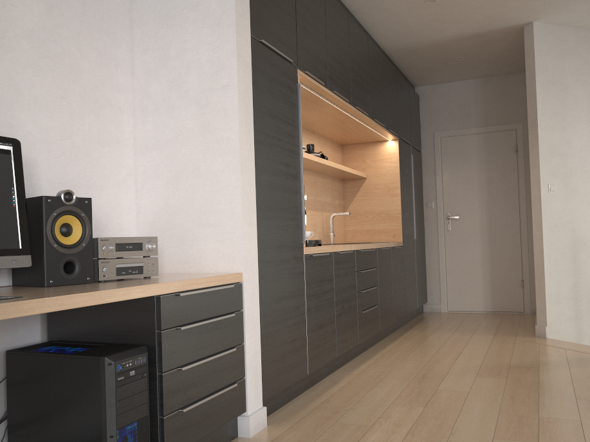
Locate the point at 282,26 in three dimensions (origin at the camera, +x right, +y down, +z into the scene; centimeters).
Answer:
(-7, -108, 317)

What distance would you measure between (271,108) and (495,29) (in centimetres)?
304

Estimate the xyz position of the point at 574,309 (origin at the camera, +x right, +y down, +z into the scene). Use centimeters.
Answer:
(241, 76, 495)

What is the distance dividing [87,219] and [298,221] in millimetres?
1362

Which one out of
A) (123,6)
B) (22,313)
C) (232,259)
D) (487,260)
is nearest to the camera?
(22,313)

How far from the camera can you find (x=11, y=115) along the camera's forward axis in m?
2.20

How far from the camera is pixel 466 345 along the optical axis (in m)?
4.60

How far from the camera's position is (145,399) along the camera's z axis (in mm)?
1981

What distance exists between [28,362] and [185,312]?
1.87ft

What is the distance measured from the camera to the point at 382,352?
4.44 m

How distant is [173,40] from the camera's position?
110 inches

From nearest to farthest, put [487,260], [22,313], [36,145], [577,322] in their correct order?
[22,313], [36,145], [577,322], [487,260]

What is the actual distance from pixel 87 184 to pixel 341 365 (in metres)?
2.24

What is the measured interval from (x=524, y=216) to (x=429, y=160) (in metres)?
1.25

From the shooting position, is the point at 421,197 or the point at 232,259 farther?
the point at 421,197

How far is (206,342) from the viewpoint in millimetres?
2301

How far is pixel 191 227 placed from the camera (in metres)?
2.73

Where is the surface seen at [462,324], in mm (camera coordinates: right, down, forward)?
(1670, 1038, 5714)

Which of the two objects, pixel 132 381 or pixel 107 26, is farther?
pixel 107 26

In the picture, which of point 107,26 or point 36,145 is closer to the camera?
point 36,145

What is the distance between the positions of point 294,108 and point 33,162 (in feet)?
4.91

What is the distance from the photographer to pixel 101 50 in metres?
2.68

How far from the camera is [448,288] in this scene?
6.71 metres
